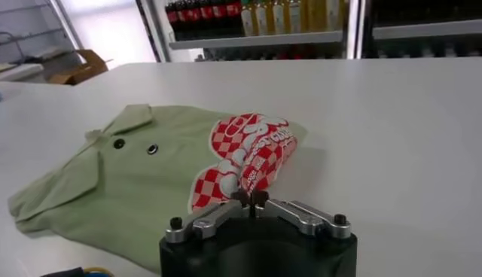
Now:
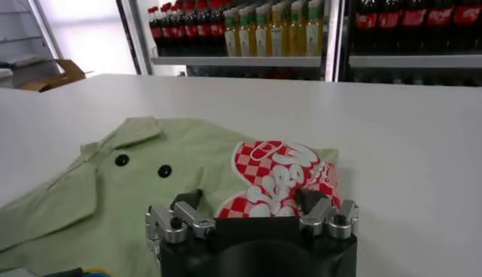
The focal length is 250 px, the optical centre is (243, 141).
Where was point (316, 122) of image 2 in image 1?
[342, 101]
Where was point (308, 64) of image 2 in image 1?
[328, 39]
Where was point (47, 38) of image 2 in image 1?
[67, 29]
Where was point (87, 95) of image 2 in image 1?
[115, 86]
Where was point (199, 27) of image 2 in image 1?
[214, 8]
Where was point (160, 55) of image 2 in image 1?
[177, 39]
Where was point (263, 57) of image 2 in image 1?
[281, 35]
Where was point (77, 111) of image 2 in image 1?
[108, 102]
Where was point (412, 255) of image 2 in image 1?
[443, 229]
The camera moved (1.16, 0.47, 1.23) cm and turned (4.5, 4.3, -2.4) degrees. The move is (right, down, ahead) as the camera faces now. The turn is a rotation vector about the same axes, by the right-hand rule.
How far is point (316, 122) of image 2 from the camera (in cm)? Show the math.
Match in image 1: (342, 101)
Lens distortion: small
With the camera's turn undone = (342, 101) rotated by (-4.5, -4.3, 2.4) degrees = (321, 125)
Parallax in x = 321 − 316 = 5 px, too small to triangulate
Estimated depth ≈ 36.9 cm
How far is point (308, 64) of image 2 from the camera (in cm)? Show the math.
Match in image 1: (328, 39)
Lens distortion: small
With the camera's turn undone = (328, 39) rotated by (-4.5, -4.3, 2.4) degrees = (309, 66)
Parallax in y = 66 − 64 = 2 px, too small to triangulate
Estimated depth ≈ 100.9 cm
